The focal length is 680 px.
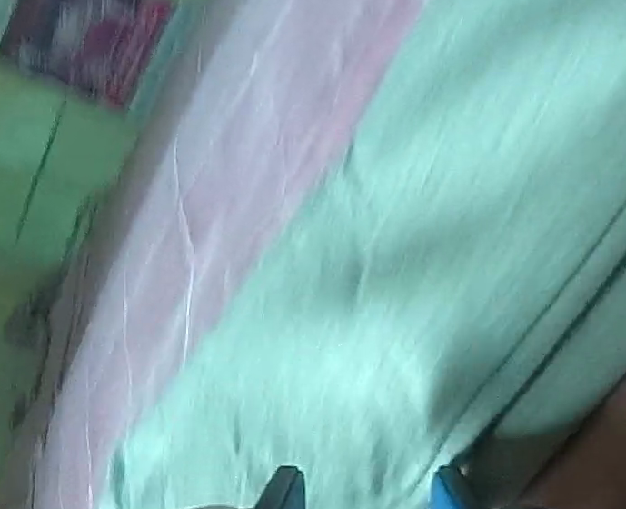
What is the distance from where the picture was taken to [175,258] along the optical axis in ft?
1.97

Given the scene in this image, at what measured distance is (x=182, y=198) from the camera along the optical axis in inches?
25.97

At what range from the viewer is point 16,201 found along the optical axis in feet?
6.69

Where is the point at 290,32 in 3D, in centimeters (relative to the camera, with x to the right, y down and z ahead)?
(-2.0, -17.3, 51.1)

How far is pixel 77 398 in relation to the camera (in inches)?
34.88

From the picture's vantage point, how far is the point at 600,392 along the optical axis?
124mm

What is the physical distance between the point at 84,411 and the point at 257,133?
509 millimetres

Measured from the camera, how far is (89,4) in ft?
5.78

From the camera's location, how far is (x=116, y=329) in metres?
0.77

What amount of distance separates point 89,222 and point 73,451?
1.21 meters

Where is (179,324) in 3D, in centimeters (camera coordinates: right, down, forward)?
(-10.5, 5.3, 52.2)

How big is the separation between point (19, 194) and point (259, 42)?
167.7cm

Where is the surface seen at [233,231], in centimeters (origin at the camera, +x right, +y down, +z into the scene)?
(-5.5, -1.6, 46.7)

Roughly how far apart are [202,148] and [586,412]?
0.57 m

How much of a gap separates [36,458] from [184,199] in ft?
2.30

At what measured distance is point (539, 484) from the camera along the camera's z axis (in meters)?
0.13

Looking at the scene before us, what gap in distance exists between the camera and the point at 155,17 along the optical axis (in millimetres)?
1817

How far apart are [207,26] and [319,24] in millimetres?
623
